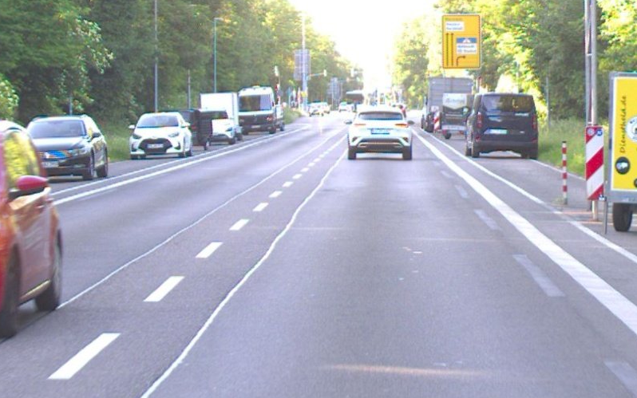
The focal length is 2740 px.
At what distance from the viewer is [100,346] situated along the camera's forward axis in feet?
56.3

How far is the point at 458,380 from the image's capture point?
49.6 ft

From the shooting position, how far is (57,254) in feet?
62.3

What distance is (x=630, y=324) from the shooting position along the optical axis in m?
19.3

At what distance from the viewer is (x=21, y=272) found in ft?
59.8

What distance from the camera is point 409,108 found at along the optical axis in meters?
76.3

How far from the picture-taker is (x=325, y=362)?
1601 centimetres

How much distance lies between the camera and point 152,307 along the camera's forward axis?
20082 millimetres

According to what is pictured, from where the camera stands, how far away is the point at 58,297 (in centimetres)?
1890
